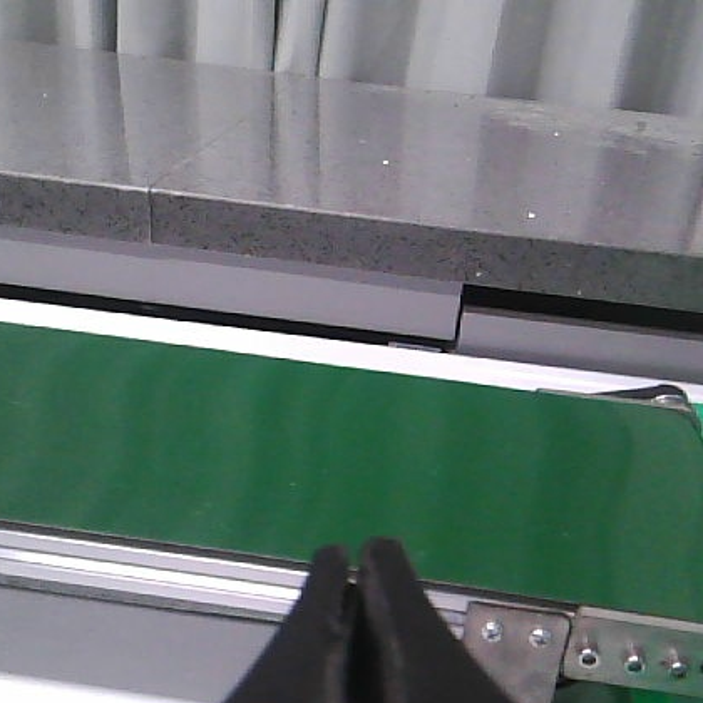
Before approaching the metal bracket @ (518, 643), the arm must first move 52 millimeters to the right and 108 millimeters down.
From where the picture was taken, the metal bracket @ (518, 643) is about 277 millimeters away.
